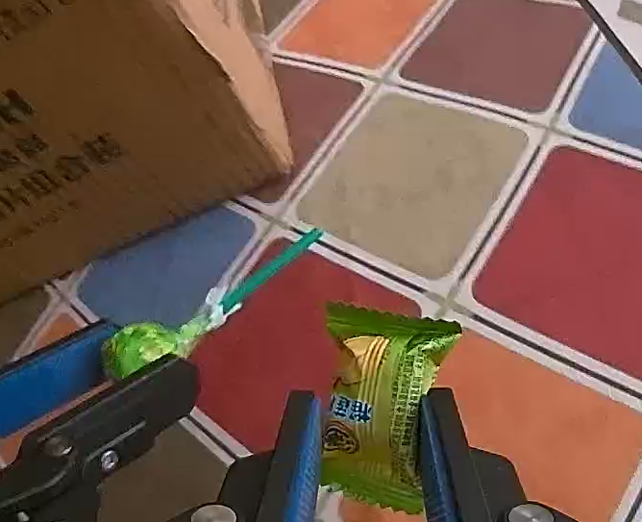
pixel x=101, y=121 or pixel x=8, y=223 farther away ... pixel x=8, y=223
d(pixel x=8, y=223, pixel x=101, y=121) ... 6.8 centimeters
pixel x=388, y=487 distance from lens ... 11.4 centimeters
pixel x=386, y=59 camera depth ... 24.5 centimeters
estimated 3D distance, pixel x=610, y=501 to pixel x=260, y=473 ... 9.5 centimeters
